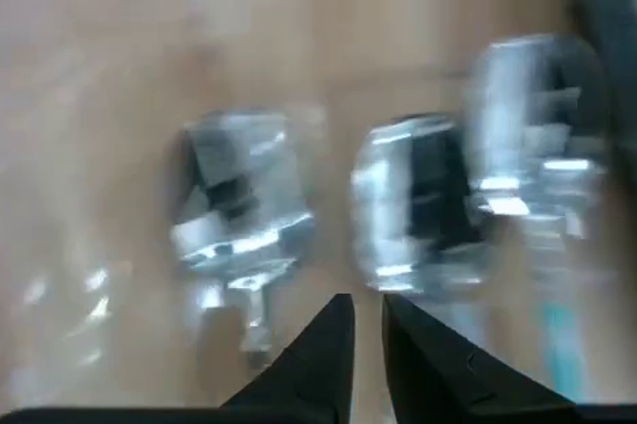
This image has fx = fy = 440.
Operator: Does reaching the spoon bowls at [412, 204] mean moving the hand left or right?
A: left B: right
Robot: B
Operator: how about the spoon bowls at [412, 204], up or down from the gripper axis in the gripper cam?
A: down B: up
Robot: B
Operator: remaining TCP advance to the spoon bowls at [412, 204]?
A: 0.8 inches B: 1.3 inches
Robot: B
